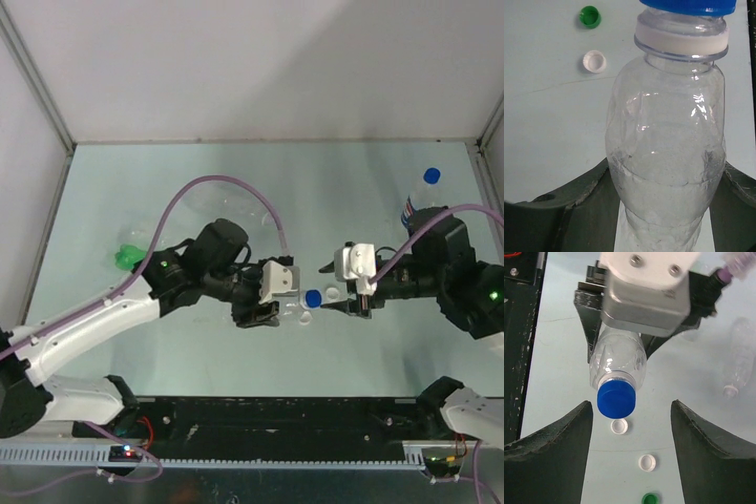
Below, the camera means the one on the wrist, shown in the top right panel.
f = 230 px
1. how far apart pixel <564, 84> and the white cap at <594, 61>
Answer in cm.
Approximately 5.8 centimeters.
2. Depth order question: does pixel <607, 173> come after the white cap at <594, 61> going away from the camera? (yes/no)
No.
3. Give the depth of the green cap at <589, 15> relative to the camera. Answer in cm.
Approximately 35.2 centimeters.
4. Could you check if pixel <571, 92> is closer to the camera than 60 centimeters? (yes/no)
Yes.
